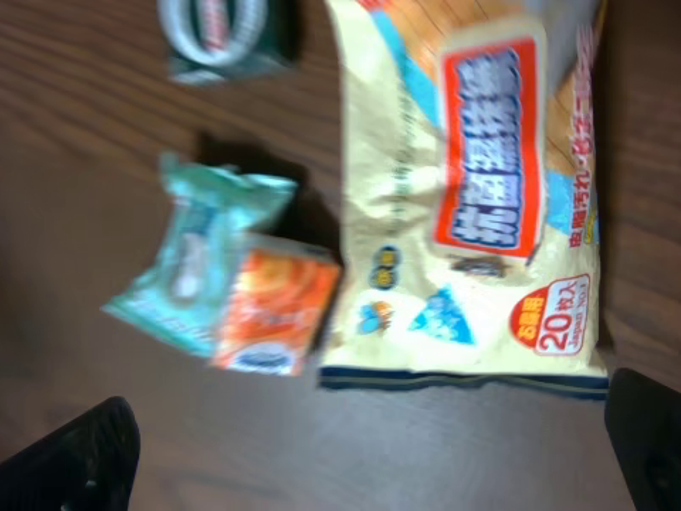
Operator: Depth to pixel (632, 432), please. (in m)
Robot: 0.082m.
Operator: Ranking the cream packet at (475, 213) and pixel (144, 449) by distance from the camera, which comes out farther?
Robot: Pixel (144, 449).
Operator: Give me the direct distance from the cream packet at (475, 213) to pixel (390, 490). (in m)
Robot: 0.187m.
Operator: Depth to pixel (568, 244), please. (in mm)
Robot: 173mm.
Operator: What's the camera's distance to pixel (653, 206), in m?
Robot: 0.201m.
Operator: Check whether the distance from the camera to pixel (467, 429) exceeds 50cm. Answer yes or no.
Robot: No.
